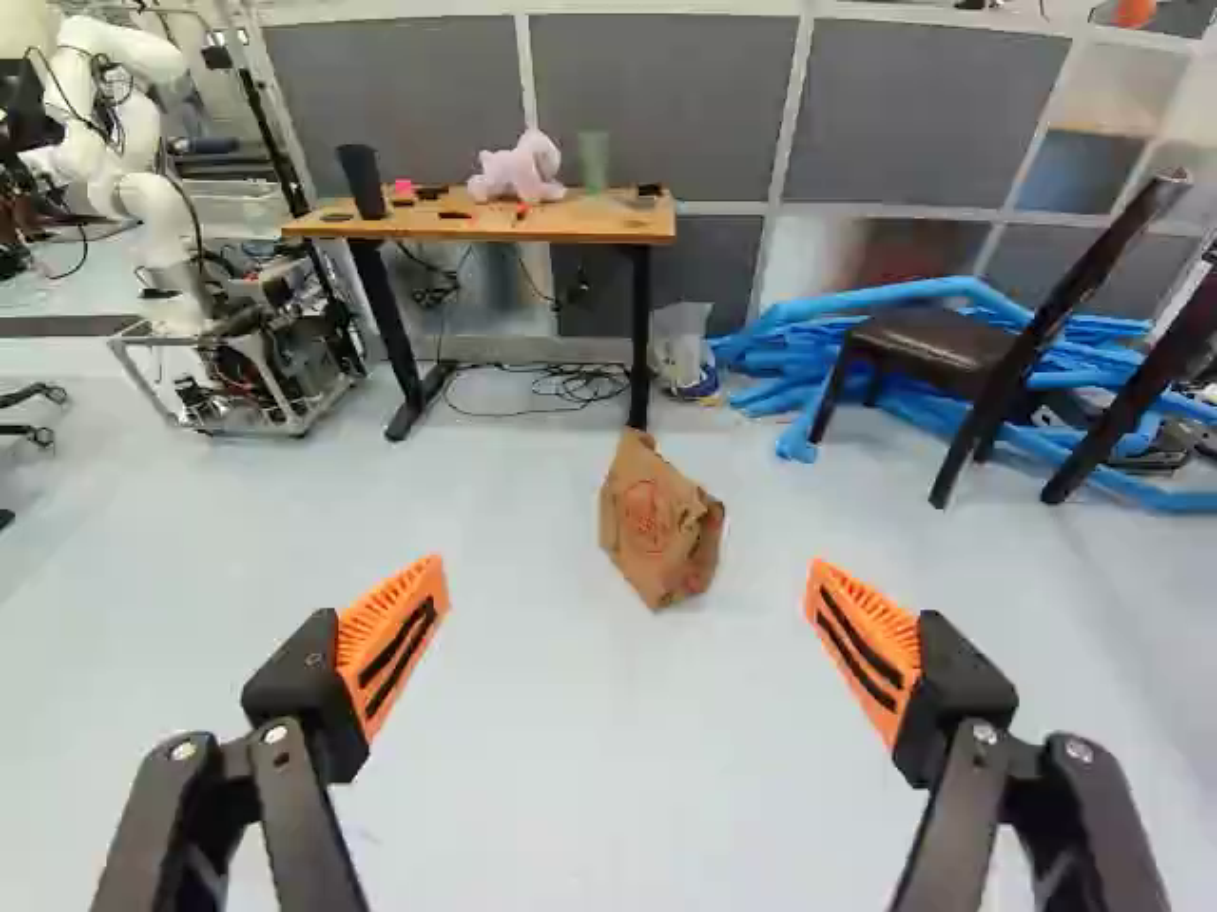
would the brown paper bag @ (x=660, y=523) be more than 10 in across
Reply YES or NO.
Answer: YES
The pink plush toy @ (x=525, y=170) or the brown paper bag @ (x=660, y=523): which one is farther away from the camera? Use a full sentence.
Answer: Between the pink plush toy @ (x=525, y=170) and the brown paper bag @ (x=660, y=523), the greater distance from the camera belongs to the pink plush toy.
